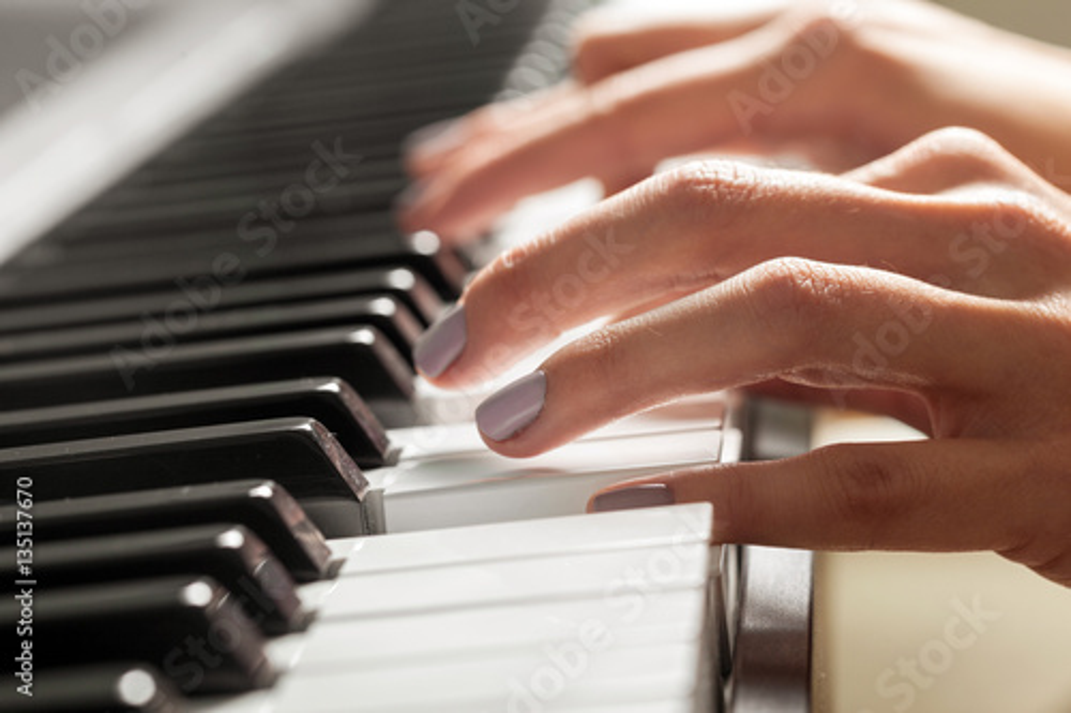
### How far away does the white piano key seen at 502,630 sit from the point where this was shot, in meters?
About 0.223m

